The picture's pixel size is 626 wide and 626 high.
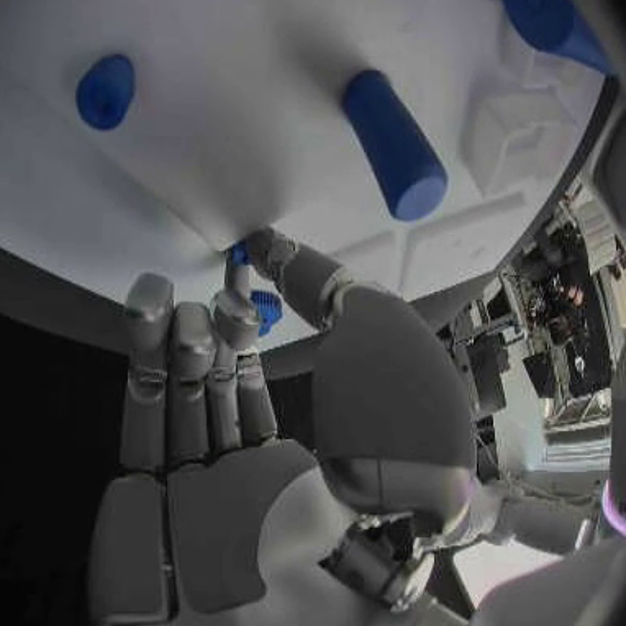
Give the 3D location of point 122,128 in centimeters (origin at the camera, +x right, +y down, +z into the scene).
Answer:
(-5.6, -4.6, 4.1)

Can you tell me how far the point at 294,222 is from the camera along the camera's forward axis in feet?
0.396

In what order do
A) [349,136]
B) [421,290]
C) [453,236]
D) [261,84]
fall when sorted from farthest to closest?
[421,290] > [453,236] > [349,136] > [261,84]

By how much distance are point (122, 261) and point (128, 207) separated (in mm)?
43

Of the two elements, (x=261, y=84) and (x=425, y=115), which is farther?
(x=425, y=115)

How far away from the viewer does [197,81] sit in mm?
42

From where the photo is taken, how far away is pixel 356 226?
137mm

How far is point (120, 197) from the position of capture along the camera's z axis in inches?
2.79

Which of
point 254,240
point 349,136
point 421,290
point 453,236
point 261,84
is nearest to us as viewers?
point 261,84

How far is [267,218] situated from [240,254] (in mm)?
22

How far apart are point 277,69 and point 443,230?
0.146 meters

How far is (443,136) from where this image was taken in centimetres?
8.6

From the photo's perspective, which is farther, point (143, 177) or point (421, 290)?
point (421, 290)

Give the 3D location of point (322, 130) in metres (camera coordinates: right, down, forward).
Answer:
(0.005, -0.050, 0.067)

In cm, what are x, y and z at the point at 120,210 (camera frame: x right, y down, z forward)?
(-9.1, -4.1, 7.6)

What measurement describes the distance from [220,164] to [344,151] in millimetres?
46

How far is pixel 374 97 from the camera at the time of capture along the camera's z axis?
0.050 metres

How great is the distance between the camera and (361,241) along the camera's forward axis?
0.500 feet

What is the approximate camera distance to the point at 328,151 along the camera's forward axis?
7.5 cm

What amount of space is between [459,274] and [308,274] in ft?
0.817

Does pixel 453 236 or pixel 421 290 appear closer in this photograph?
pixel 453 236

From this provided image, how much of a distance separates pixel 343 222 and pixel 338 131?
6.3 cm

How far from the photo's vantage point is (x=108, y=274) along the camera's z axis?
10.6 centimetres
